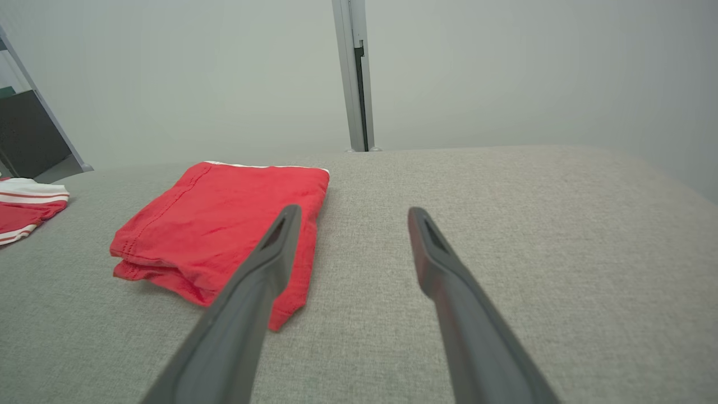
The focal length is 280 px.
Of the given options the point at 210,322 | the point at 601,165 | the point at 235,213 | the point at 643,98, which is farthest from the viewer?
the point at 643,98

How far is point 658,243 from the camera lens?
0.690 feet

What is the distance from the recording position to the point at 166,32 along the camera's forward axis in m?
0.633

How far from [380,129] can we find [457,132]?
7.45 inches

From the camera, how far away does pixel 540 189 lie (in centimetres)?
29.0

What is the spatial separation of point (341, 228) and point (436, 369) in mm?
142

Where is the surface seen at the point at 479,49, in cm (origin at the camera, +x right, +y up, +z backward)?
(25.7, 31.2, -56.3)

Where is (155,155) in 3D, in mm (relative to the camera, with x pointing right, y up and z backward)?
(-632, 137, -844)

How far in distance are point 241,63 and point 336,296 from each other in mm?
652

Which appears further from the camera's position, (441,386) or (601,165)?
(601,165)

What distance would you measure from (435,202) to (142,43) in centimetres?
81.7

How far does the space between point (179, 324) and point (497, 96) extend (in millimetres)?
690

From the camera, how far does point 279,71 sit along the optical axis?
645 millimetres

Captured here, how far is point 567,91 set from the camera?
577 mm

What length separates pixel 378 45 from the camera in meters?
0.588

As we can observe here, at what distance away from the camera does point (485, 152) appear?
1.281 ft

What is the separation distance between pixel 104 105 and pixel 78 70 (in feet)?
0.343

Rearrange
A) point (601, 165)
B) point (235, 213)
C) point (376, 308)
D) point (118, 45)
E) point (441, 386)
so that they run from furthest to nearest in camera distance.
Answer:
point (118, 45) → point (601, 165) → point (235, 213) → point (376, 308) → point (441, 386)

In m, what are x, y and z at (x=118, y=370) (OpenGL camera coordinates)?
(-0.162, -0.117, -0.176)

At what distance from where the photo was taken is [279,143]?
2.471 ft

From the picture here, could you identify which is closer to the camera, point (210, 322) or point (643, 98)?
point (210, 322)

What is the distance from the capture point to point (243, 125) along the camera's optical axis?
29.16 inches

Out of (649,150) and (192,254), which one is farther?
(649,150)
